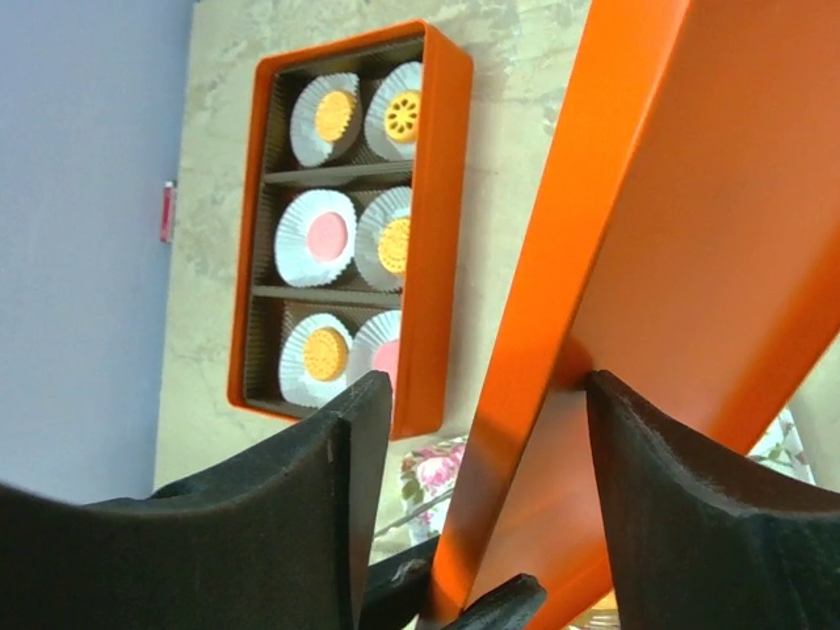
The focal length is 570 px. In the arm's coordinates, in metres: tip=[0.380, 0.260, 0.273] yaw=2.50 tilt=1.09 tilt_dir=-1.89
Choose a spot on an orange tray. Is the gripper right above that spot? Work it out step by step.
Orange tray: pixel (272, 305)
Where the gripper would land: (696, 382)
Offset right in the picture ≈ -0.375 m
Offset up in the picture ≈ 0.072 m
Picture right, in the arm's axes = (cos(yaw), sin(yaw)) = (cos(2.50), sin(2.50)) = (-0.801, 0.598)
Picture up, in the arm's axes = (-sin(yaw), cos(yaw)) = (-0.598, -0.801)
Move = offset right × picture right + offset up × picture up = -0.375 × (-0.801, 0.598) + 0.072 × (-0.598, -0.801) = (0.257, -0.282) m
New position = tip + move = (0.380, 0.260) + (0.257, -0.282) = (0.637, -0.022) m
Length of the move = √(0.257² + (-0.282)²) = 0.382 m
Lined up (within 0.02 m)? 0.382 ≥ 0.02, so no
